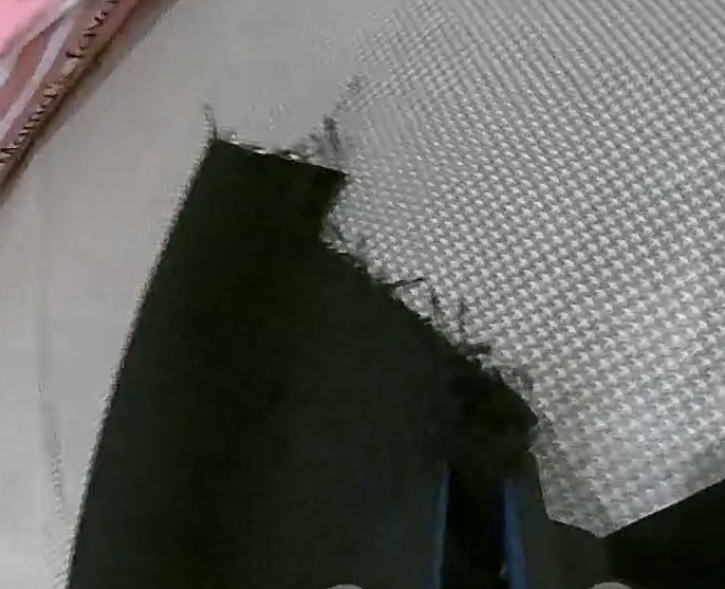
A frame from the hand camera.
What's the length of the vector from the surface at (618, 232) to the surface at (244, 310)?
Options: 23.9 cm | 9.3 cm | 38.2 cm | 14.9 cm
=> 9.3 cm
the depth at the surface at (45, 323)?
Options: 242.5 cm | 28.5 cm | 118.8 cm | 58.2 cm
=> 28.5 cm
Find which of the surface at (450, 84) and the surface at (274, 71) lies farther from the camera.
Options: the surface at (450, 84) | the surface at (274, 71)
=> the surface at (274, 71)
